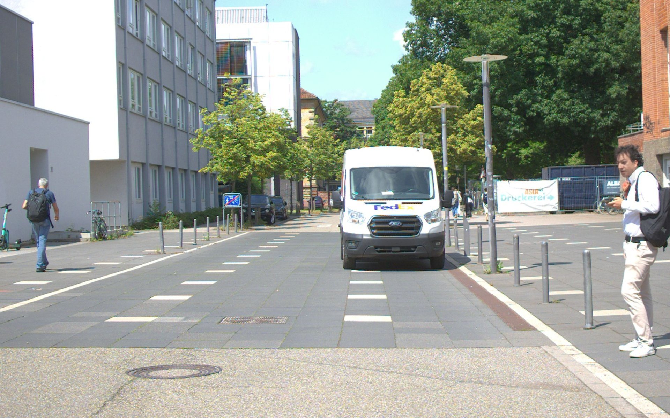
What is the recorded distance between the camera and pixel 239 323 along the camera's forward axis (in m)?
13.7

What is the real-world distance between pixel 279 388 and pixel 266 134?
141 ft

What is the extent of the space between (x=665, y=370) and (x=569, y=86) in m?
62.1

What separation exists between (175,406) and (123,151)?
44.2 meters

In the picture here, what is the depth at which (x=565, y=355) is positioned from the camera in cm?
1077

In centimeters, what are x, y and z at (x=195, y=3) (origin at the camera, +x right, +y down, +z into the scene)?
(-825, -1206, 7201)

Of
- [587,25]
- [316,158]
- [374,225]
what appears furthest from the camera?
[316,158]

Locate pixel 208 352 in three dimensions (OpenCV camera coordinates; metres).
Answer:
(-1.19, 1.40, 11.37)

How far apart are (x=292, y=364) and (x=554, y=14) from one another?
6144 cm

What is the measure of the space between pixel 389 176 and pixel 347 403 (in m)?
16.5

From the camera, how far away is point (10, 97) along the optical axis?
35.6 meters

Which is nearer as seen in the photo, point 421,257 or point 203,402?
point 203,402

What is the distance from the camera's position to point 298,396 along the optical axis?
8702 mm

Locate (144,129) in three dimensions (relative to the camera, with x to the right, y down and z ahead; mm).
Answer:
(-8715, -3481, 55469)

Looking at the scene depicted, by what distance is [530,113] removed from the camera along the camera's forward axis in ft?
230

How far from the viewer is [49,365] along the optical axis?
1027 cm

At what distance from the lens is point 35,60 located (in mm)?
43984

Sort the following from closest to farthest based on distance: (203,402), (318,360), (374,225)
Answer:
(203,402) < (318,360) < (374,225)

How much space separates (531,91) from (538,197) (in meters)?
7.07

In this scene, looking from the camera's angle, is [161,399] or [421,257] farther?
[421,257]

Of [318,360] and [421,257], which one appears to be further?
[421,257]

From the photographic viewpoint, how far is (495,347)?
1143cm

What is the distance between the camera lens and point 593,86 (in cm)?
6990
